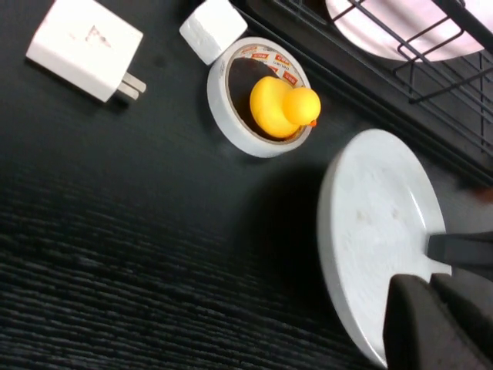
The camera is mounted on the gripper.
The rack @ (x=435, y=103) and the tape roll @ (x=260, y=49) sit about 25 centimetres from each other.
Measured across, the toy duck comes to 5 centimetres.
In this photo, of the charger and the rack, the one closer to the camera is the charger.
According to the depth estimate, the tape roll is 38 centimetres from the camera.
